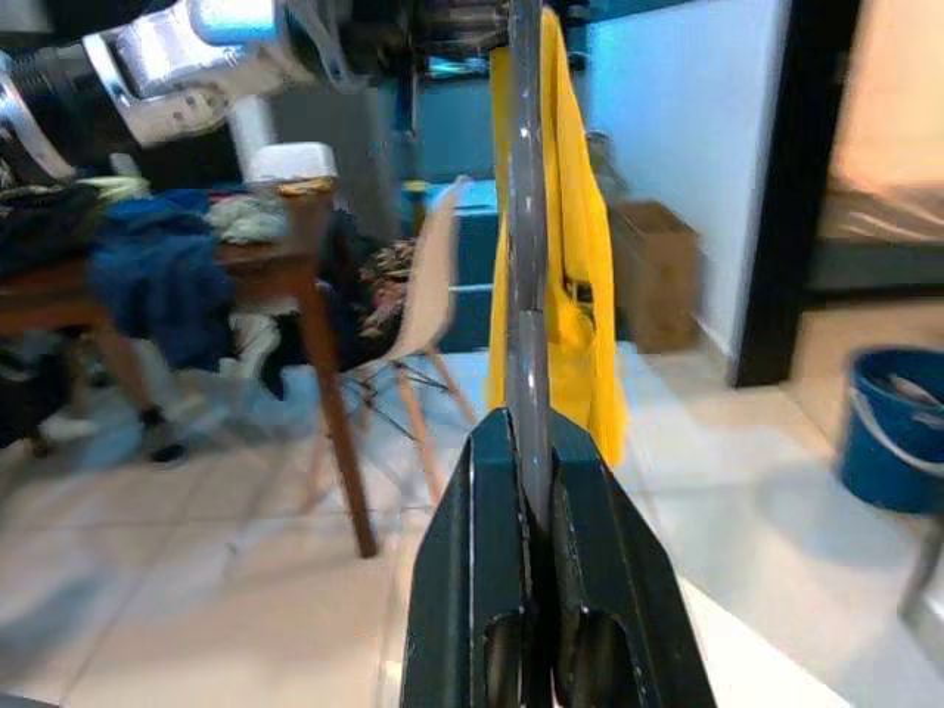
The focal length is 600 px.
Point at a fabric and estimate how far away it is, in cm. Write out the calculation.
Position in the image: (158, 279)
Endpoints: (90, 281), (231, 285)
Size in the image = √((231 - 90)² + (285 - 281)²) = 141 px
Actual size ≈ 20.4 cm
Distance from the camera = focal length · actual size / size in the image = 600 · 20.4 / 141 = 86.8 cm
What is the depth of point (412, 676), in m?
0.06
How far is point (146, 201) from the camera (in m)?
1.06
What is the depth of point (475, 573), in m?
0.07
